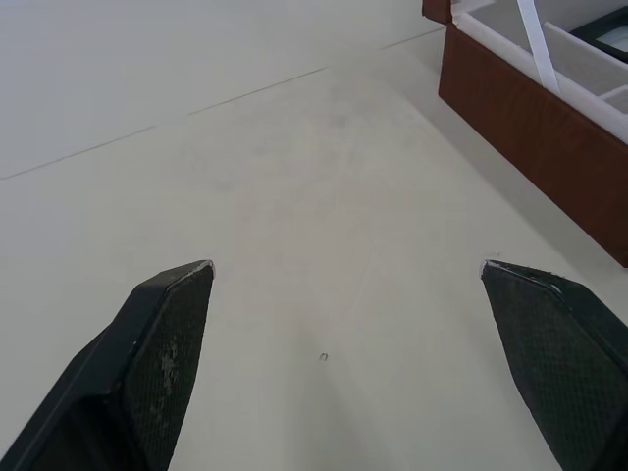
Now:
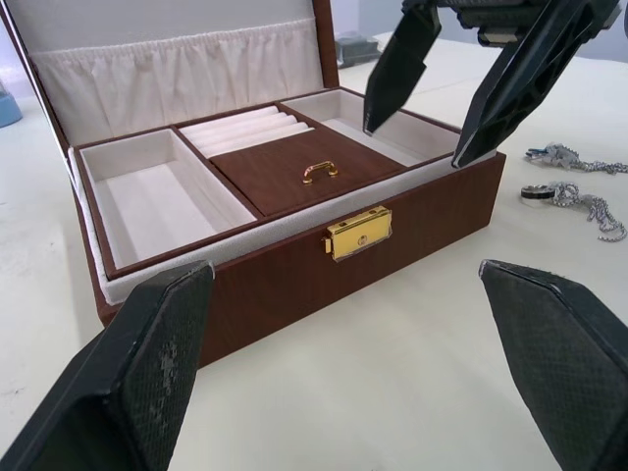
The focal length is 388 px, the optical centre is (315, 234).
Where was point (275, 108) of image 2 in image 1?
out of view
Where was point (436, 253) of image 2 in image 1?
out of view
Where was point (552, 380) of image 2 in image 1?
on the gripper
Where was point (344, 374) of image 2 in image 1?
out of view
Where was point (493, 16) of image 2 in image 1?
out of view
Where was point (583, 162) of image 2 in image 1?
out of view
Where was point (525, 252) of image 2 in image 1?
out of view
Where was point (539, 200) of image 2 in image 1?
out of view
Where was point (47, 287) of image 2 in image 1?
[439, 169]
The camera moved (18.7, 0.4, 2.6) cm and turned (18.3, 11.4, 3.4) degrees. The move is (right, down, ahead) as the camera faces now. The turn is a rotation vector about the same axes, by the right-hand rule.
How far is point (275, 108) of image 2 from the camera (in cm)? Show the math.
Match in image 1: out of view, so can't triangulate
Estimated depth ≈ 29.4 cm
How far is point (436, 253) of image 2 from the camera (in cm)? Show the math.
Match in image 1: out of view, so can't triangulate
Estimated depth ≈ 23.4 cm
